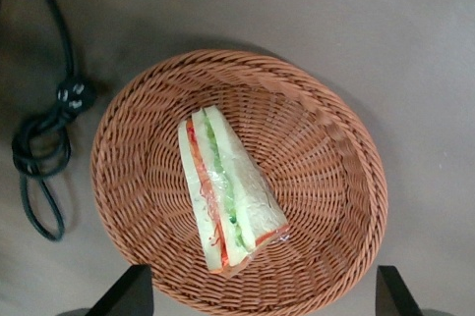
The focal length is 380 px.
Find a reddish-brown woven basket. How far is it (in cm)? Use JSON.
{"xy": [342, 154], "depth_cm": 37.6}
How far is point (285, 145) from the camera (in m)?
0.38
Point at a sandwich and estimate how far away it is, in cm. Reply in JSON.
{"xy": [226, 192], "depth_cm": 31.7}
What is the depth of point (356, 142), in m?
0.33
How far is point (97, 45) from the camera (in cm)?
38.3
